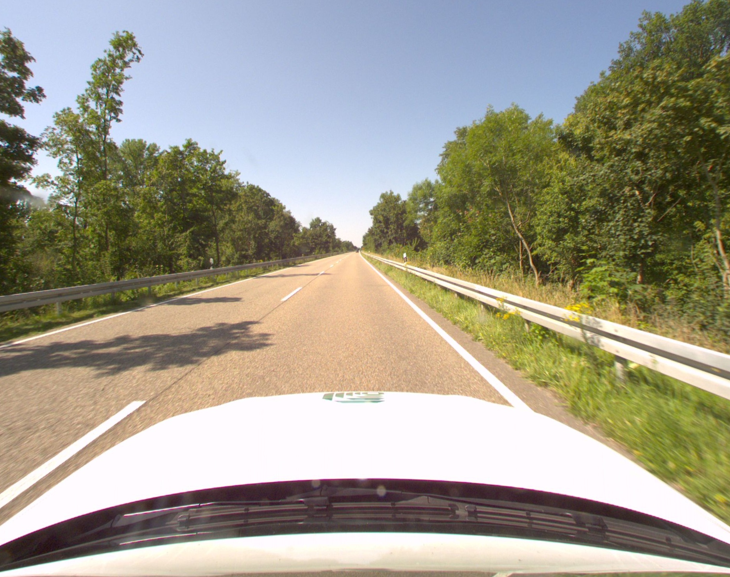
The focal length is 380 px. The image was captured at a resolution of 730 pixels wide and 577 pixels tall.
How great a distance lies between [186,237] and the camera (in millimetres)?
32359

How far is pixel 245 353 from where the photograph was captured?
5748 millimetres

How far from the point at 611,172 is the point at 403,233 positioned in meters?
46.9

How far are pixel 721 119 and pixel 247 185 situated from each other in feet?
250

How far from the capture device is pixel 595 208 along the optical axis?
30.9 feet

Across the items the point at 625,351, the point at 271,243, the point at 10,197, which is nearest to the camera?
the point at 625,351

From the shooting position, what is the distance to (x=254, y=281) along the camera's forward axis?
20210 millimetres

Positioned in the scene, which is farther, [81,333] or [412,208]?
[412,208]

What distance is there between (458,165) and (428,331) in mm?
11709

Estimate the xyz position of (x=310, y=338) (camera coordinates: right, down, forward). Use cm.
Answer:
(-96, 85, 668)

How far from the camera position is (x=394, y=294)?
13.1m

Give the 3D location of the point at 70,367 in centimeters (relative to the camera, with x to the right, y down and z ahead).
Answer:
(-404, 106, 514)

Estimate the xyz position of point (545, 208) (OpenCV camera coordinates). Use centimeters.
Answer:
(585, -258, 1241)

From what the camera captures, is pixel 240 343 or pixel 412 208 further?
pixel 412 208

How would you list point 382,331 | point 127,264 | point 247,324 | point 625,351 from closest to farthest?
point 625,351
point 382,331
point 247,324
point 127,264

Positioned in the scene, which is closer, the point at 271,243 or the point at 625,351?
the point at 625,351

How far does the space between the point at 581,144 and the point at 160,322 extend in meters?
13.0

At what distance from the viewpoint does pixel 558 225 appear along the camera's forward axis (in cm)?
1161

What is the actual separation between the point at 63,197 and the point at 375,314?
18.2 m

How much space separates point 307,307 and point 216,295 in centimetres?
500

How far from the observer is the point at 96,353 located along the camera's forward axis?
591cm

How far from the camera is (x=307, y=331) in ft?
23.9

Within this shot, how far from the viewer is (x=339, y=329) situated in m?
7.45
